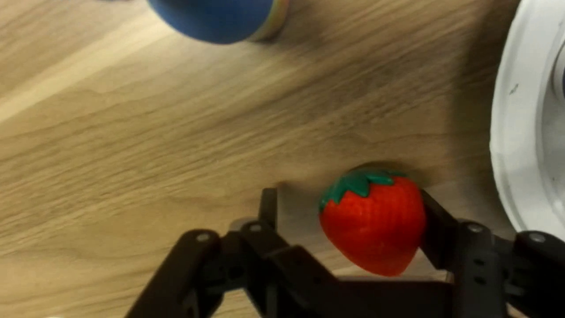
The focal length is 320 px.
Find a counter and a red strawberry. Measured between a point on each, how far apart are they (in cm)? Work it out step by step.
Counter: at (176, 145), depth ≈ 17.4 cm
Red strawberry: at (373, 225), depth ≈ 12.9 cm
Gap across the image ≈ 9.9 cm
Depth gap = 17.4 − 12.9 = 4.5 cm
Straight-line distance = √(gap across the image² + depth gap²) = √(9.9² + 4.5²) = 10.9 cm
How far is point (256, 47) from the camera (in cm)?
14.9
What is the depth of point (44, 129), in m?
0.181
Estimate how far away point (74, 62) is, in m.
0.164
